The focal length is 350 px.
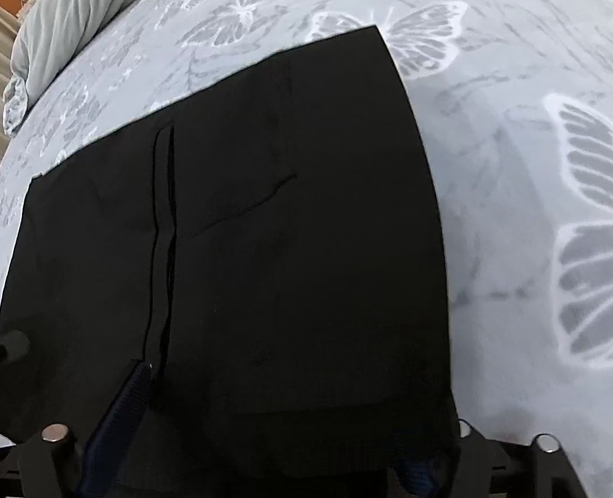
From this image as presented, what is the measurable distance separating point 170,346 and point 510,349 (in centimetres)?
11.9

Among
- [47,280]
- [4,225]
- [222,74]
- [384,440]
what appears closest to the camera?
[384,440]

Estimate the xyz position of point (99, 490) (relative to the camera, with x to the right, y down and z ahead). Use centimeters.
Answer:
(-4.6, 5.6, 5.5)

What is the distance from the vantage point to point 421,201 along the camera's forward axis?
0.295ft

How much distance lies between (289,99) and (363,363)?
0.324 feet

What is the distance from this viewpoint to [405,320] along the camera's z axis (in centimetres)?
8.0

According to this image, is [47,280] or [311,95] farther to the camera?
[47,280]

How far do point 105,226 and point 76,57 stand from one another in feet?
3.253

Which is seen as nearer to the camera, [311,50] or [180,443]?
[180,443]

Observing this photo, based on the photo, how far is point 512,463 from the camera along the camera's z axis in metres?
0.064

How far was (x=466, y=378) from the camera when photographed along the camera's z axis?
0.316 feet

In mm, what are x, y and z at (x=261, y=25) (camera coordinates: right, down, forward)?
(-30, -188, 246)

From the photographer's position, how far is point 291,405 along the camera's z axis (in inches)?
3.24

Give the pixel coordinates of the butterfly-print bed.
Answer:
(594,128)

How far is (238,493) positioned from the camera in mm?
89

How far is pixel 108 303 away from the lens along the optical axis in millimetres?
147

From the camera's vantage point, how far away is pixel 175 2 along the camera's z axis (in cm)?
43.5

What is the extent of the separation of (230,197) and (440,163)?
0.085 meters

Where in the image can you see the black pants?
(256, 252)
